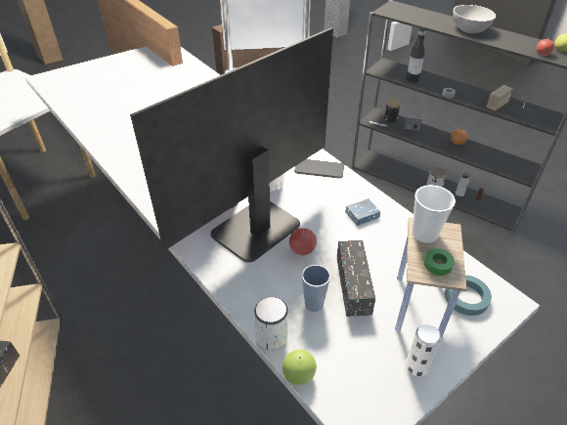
Depth check: which is nearer the camera, the can at pixel x=422, y=350 or the box at pixel x=355, y=278? the can
Depth check: which is nearer the camera, point x=313, y=190 or the cup at pixel x=427, y=218? the cup at pixel x=427, y=218
Depth check: which is nearer the camera, point x=261, y=245 or point x=440, y=246? point x=440, y=246
Depth check: which is nearer the camera, point x=312, y=378 or point x=243, y=221? point x=312, y=378
Depth check: which is nearer the camera, point x=469, y=276 or point x=284, y=40? point x=469, y=276
Straight-line distance, the box at pixel x=355, y=278 to point x=469, y=276? 0.32 meters
Kindly provide the distance between the cup at pixel x=427, y=218 and point x=313, y=190. 0.57 meters
How far apart are point x=261, y=245 and the can at pixel x=422, y=350 in real space, point to point? 0.54 meters
